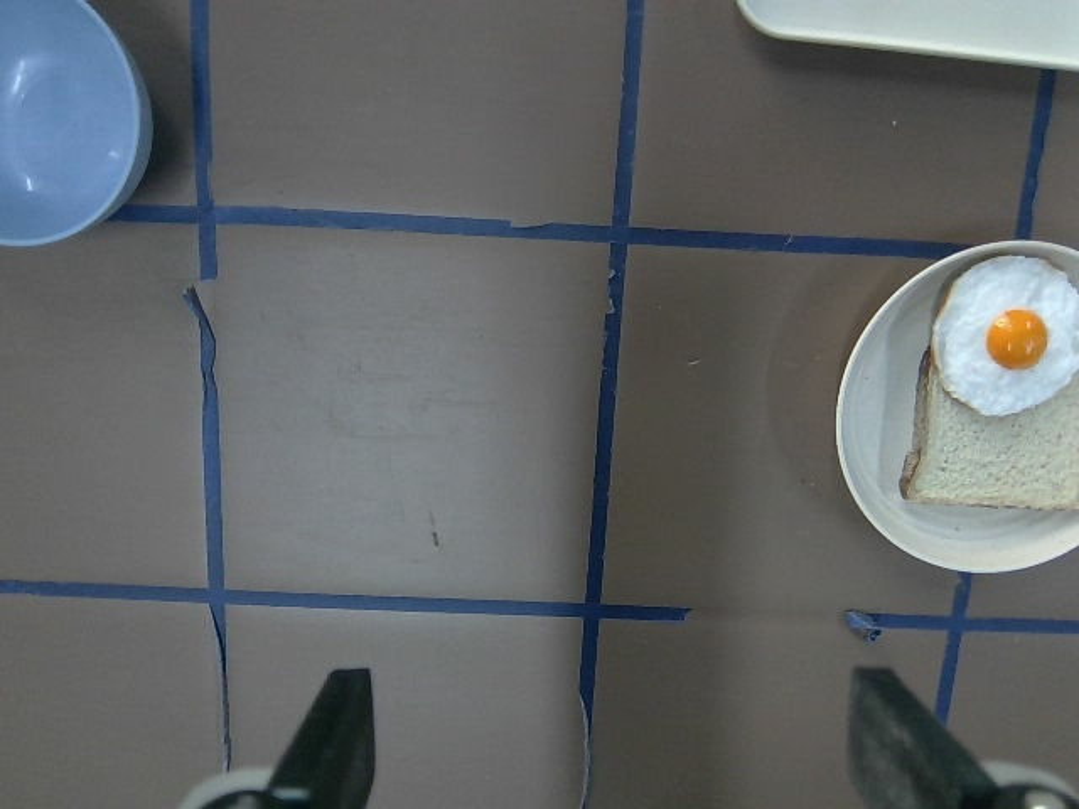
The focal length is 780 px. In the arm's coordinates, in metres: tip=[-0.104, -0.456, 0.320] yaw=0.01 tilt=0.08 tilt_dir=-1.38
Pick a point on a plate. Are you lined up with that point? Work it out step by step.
Plate: pixel (961, 538)
Spot straight below the gripper: (555, 400)
Error right in the image ≈ 0.257 m
Error up in the image ≈ -0.092 m
Image right, in the arm's axes = (cos(yaw), sin(yaw)) = (cos(0.01), sin(0.01)) = (1.000, 0.010)
Image up, in the arm's axes = (-sin(yaw), cos(yaw)) = (-0.010, 1.000)
Move = error right · image right + error up · image up = 0.257 · (1.000, 0.010) + (-0.092) · (-0.010, 1.000) = (0.258, -0.089) m
Target = tip + move = (-0.104, -0.456) + (0.258, -0.089) = (0.154, -0.545) m
Length of the move = √(0.258² + (-0.089)²) = 0.273 m
Lined up (within 0.02 m)? 0.273 ≥ 0.02, so no
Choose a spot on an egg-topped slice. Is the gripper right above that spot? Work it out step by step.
Egg-topped slice: pixel (1005, 327)
Spot straight below the gripper: (555, 400)
Error right in the image ≈ 0.257 m
Error up in the image ≈ 0.044 m
Image right, in the arm's axes = (cos(yaw), sin(yaw)) = (cos(0.01), sin(0.01)) = (1.000, 0.010)
Image up, in the arm's axes = (-sin(yaw), cos(yaw)) = (-0.010, 1.000)
Move = error right · image right + error up · image up = 0.257 · (1.000, 0.010) + 0.044 · (-0.010, 1.000) = (0.257, 0.047) m
Target = tip + move = (-0.104, -0.456) + (0.257, 0.047) = (0.153, -0.409) m
Length of the move = √(0.257² + 0.047²) = 0.261 m
Lined up (within 0.02 m)? 0.261 ≥ 0.02, so no
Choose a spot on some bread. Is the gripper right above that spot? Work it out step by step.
Bread: pixel (968, 459)
Spot straight below the gripper: (555, 400)
Error right in the image ≈ 0.251 m
Error up in the image ≈ -0.037 m
Image right, in the arm's axes = (cos(yaw), sin(yaw)) = (cos(0.01), sin(0.01)) = (1.000, 0.010)
Image up, in the arm's axes = (-sin(yaw), cos(yaw)) = (-0.010, 1.000)
Move = error right · image right + error up · image up = 0.251 · (1.000, 0.010) + (-0.037) · (-0.010, 1.000) = (0.251, -0.034) m
Target = tip + move = (-0.104, -0.456) + (0.251, -0.034) = (0.147, -0.490) m
Length of the move = √(0.251² + (-0.034)²) = 0.253 m
Lined up (within 0.02 m)? 0.253 ≥ 0.02, so no
